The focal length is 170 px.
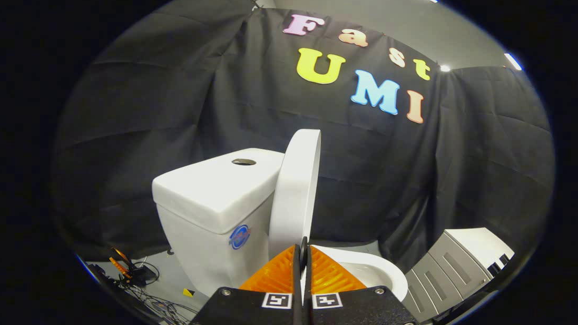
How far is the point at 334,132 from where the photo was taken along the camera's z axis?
1064 millimetres

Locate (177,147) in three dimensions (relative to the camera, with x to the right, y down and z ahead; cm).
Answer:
(-70.4, -11.7, 89.1)

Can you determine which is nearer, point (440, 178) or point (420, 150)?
point (440, 178)

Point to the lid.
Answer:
[297, 190]

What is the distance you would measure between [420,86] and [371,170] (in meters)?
1.023

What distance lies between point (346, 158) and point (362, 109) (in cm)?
41.3

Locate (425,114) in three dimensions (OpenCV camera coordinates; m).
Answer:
(1.121, -0.493, 1.015)

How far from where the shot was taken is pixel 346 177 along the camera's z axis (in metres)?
1.125

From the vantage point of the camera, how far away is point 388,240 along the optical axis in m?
1.224

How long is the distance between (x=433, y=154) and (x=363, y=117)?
0.689 m

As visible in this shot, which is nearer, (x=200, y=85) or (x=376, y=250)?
(x=200, y=85)

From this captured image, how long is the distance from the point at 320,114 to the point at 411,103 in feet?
2.542

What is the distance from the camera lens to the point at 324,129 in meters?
1.062

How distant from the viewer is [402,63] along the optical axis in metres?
0.982

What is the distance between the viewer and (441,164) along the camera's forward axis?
2.889 feet

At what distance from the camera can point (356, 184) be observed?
113.5 cm

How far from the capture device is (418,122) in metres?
1.026
